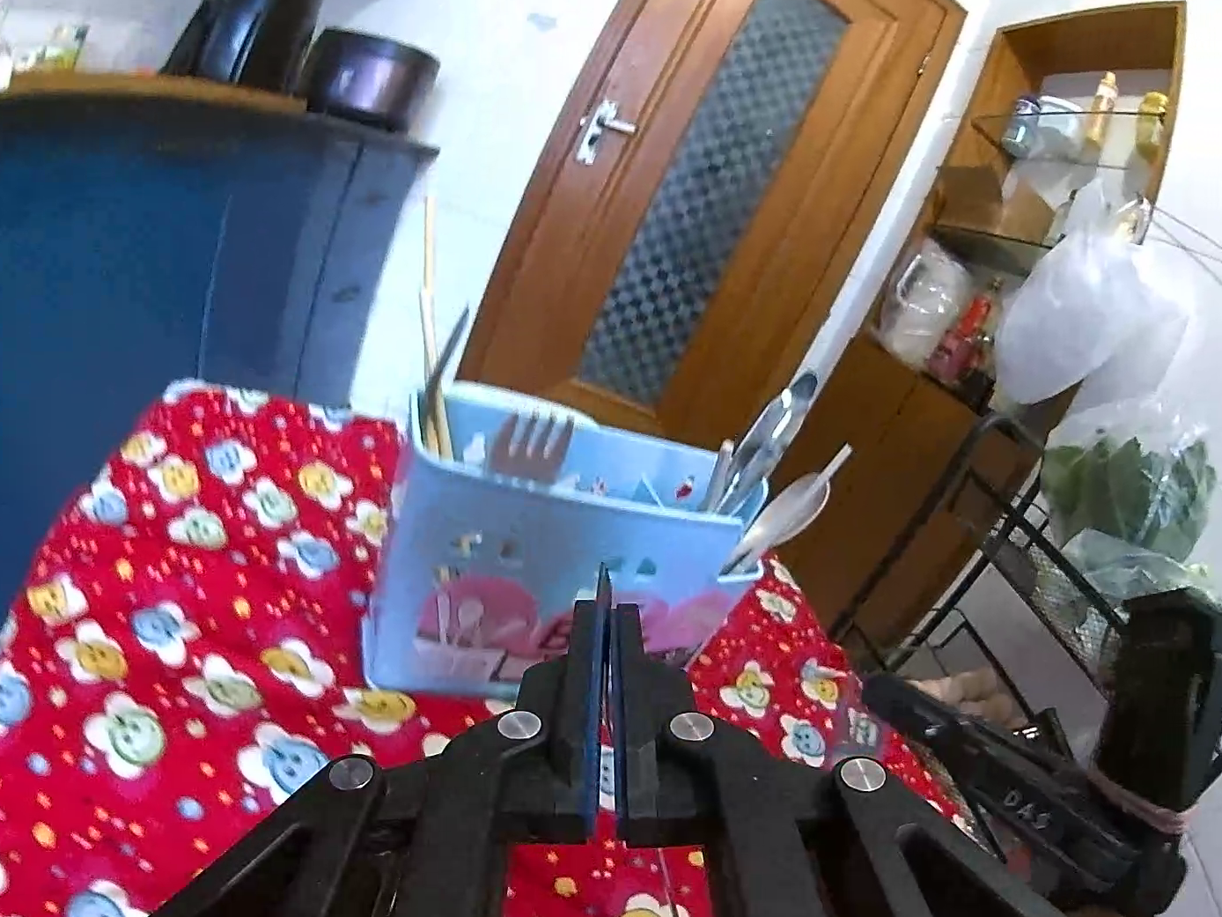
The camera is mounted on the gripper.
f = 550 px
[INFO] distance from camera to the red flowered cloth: 18cm
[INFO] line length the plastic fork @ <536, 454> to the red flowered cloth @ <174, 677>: 20cm
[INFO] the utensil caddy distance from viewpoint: 21cm
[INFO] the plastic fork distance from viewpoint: 18cm
